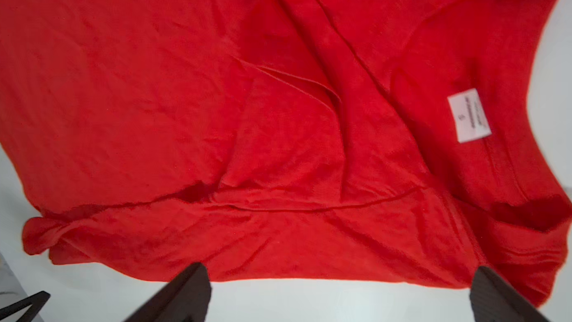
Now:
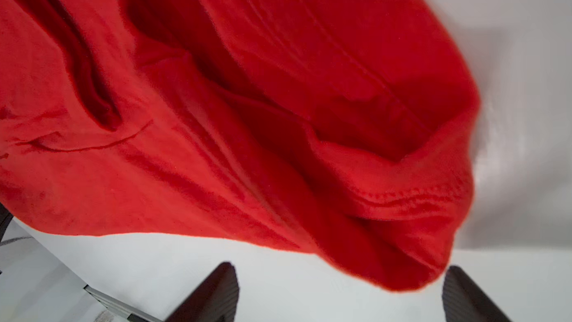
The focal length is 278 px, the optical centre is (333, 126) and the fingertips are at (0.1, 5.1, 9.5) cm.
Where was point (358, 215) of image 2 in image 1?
[503, 261]
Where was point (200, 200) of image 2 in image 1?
[379, 252]
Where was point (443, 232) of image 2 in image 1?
[552, 271]
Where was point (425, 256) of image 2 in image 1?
[540, 286]
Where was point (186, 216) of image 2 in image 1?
[351, 263]
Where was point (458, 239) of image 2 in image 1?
[557, 276]
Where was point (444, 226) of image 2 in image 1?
[553, 268]
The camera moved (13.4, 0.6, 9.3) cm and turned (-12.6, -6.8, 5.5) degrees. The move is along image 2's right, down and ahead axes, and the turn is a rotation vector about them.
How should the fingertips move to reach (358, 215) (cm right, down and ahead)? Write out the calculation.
Same point in image 1: (503, 261)
Lens distortion: small
With the camera's turn undone = (503, 261) rotated by (12.6, 6.8, -5.5) degrees = (547, 182)
Disparity in x = 547 - 358 = 189 px
Pixels from centre = 547 - 333 = 214 px
Depth = (focal length × move right - pixels from centre × move ahead) / disparity = (278 × 13.4 - 214 × 9.3) / 189 = (3725.2 - 1990.2) / 189 = 1735 / 189 = 9.2 cm
Right of the camera ≈ 0.9 cm
Down from the camera ≈ 2.8 cm
From the fingertips = (right, down, depth) - fingertips = (0.9, 2.8, 9.2) - (0.1, 5.1, 9.5) = (0.8, -2.3, -0.3) cm
Between the fingers? no
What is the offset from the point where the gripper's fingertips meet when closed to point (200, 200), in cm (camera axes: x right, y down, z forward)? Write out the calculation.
Same point in image 1: (379, 252)
Lens distortion: small
With the camera's turn undone = (379, 252) rotated by (12.6, 6.8, -5.5) degrees = (418, 180)
Disparity in x = 418 - 200 = 218 px
Pixels from centre = 418 - 333 = 85 px
Depth = (focal length × move right - pixels from centre × move ahead) / disparity = (278 × 13.4 - 85 × 9.3) / 218 = (3725.2 - 790.5) / 218 = 2934.7 / 218 = 13.5 cm
Right of the camera ≈ -6.5 cm
Down from the camera ≈ 3.4 cm
From the fingertips = (right, down, depth) - fingertips = (-6.5, 3.4, 13.5) - (0.1, 5.1, 9.5) = (-6.6, -1.7, 4.0) cm
Between the fingers? no
